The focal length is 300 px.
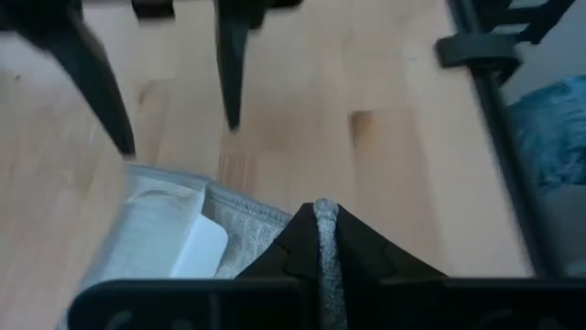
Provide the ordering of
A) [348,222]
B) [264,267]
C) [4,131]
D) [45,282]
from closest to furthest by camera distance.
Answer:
1. [264,267]
2. [348,222]
3. [45,282]
4. [4,131]

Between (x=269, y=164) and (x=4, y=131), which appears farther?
(x=4, y=131)

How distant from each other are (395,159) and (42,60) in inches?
12.23

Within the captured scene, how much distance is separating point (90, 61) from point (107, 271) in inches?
4.62

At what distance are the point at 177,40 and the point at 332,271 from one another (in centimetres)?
24.4

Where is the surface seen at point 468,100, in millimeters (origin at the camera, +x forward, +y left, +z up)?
(195, -115, 45)

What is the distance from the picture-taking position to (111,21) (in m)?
0.273

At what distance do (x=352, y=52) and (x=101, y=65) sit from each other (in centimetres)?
16.5

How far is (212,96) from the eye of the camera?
22.1cm

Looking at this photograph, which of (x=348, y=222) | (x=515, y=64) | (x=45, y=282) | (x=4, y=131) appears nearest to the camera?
(x=348, y=222)

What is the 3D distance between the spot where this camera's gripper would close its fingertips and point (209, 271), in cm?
8.6

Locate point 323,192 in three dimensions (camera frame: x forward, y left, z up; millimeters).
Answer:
(180, -17, -15)

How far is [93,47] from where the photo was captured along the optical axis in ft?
0.437

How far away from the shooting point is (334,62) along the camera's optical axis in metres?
0.221

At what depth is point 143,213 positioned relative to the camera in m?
0.183

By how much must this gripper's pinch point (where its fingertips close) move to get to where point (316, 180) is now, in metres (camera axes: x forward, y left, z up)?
(0.075, -0.003, 0.011)

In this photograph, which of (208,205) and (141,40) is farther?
(141,40)

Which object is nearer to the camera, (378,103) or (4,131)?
(378,103)

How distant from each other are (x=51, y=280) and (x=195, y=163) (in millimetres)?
109

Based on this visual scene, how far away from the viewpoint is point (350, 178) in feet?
0.598

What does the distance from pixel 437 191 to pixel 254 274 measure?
146 mm

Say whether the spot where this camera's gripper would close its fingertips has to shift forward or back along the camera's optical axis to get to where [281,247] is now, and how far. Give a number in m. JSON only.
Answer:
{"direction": "back", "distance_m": 0.038}

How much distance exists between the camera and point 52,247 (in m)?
0.185

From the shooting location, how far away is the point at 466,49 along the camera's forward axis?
0.206 m

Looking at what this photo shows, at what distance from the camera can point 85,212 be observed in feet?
0.634

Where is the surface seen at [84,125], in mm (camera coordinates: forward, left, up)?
(225, 161, 33)

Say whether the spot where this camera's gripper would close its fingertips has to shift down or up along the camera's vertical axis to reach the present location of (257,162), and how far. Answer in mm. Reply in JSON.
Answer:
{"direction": "up", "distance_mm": 22}
